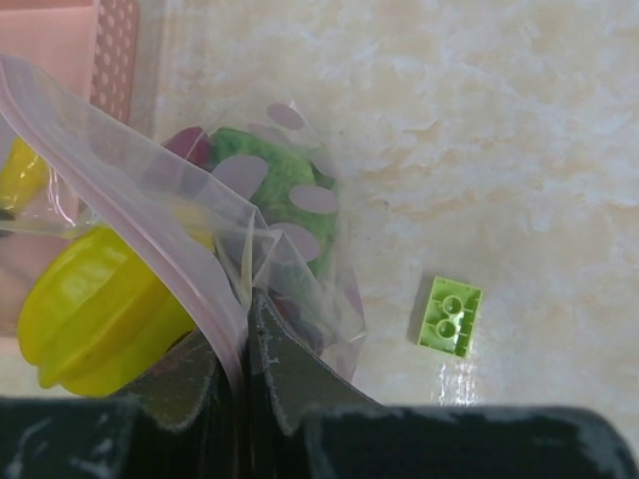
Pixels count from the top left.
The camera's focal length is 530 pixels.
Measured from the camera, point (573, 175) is 0.385 meters away.
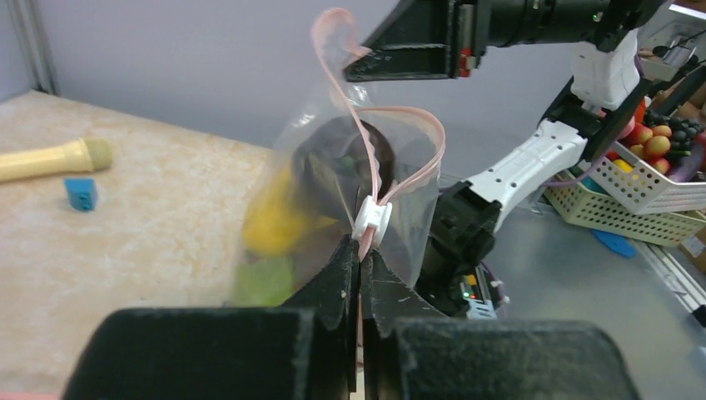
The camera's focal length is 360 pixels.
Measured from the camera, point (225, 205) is 0.542 meters away.
